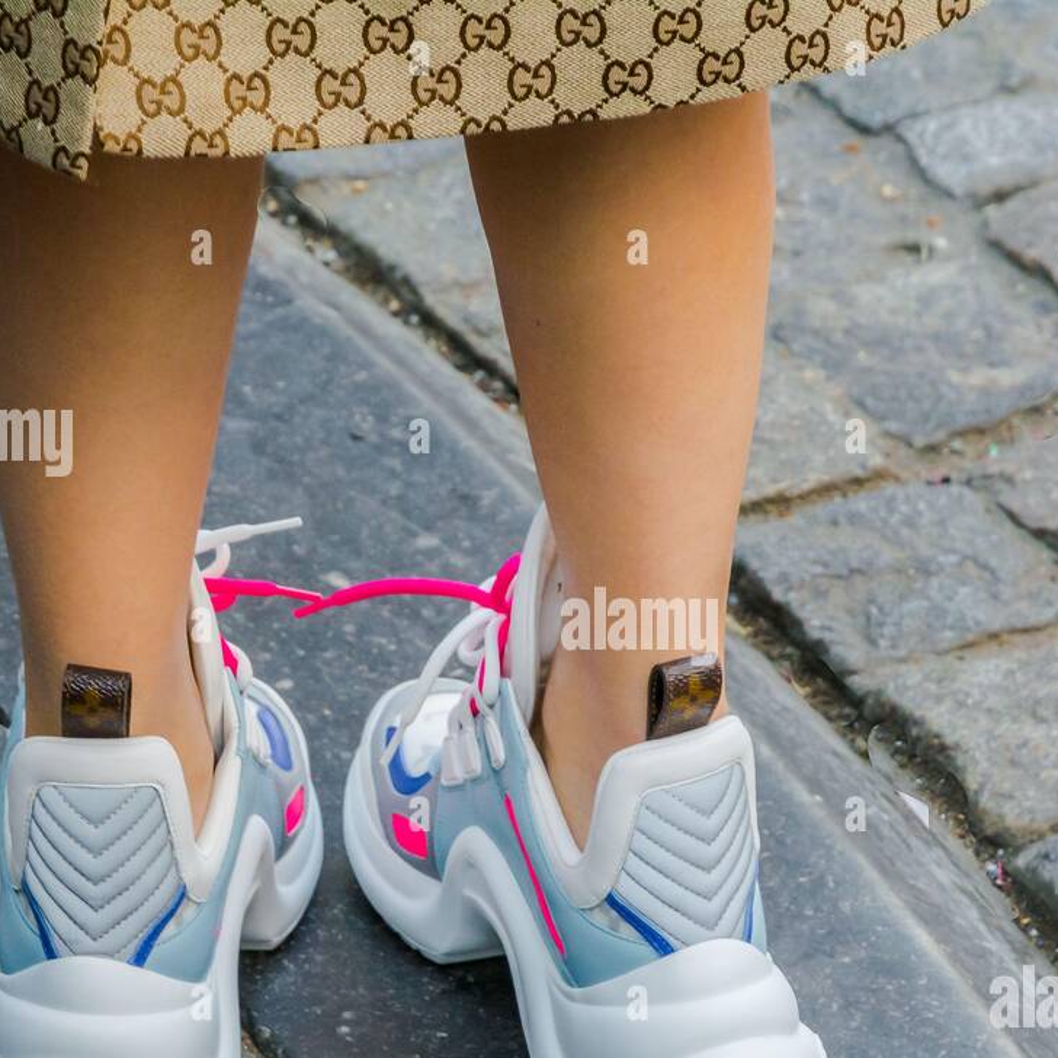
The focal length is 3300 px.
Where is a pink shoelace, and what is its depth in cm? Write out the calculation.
Pixel: (366, 592)
Opposite edges: (204, 570), (506, 627)
Size in the image = √((506 - 204)² + (627 - 570)²) = 307 px
Physical size ≈ 11.4 cm
Depth = focal length × physical size / size in the image = 3300 × 11.4 / 307 = 122.5 cm
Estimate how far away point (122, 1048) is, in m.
1.09
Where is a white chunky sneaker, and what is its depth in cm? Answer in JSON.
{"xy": [134, 917], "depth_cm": 109.0}
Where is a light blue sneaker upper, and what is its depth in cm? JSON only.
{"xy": [137, 832], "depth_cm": 107.8}
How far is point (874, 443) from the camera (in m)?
1.51
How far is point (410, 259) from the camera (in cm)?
162.2
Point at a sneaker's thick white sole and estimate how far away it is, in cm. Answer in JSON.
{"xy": [621, 1035], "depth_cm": 110.5}
